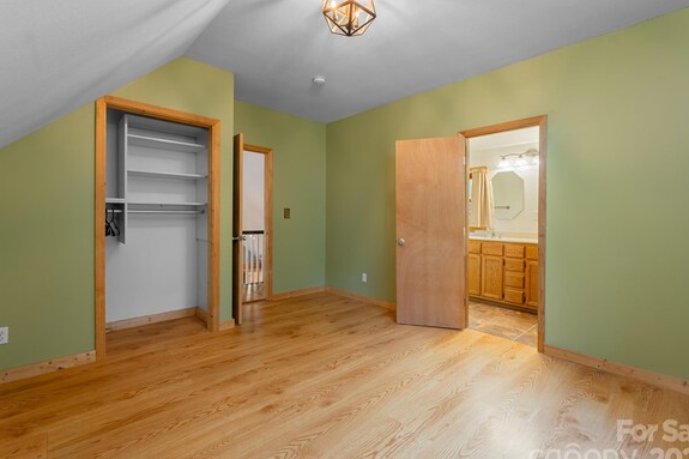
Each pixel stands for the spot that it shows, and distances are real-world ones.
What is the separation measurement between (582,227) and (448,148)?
1.41 metres

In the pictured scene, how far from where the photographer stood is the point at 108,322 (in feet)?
10.8

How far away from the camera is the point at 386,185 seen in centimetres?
414

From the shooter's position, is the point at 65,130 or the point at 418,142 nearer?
the point at 65,130

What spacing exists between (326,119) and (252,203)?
9.26 ft

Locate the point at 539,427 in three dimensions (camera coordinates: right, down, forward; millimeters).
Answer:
(1080, 1092, 1751)

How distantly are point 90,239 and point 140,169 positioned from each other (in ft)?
3.42

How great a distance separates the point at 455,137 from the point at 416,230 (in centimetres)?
105

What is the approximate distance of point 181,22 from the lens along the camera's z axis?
208 centimetres

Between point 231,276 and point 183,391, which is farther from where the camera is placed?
point 231,276

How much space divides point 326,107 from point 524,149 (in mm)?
3023

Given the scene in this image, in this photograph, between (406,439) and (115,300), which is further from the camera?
(115,300)

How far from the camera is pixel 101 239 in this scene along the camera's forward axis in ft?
8.76

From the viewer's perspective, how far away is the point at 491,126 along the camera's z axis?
3.07m

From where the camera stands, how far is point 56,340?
8.18ft

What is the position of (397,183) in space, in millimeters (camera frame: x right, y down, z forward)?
(595, -508, 3648)

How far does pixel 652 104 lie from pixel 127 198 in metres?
4.31

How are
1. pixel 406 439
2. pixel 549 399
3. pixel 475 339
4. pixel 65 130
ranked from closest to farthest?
pixel 406 439, pixel 549 399, pixel 65 130, pixel 475 339

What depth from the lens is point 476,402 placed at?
2005mm

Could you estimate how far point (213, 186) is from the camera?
3274 mm

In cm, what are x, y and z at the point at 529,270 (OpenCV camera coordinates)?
(226, 50, 391)

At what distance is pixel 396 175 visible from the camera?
12.3 feet

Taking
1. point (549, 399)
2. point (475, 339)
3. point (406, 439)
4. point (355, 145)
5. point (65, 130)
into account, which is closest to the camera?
point (406, 439)
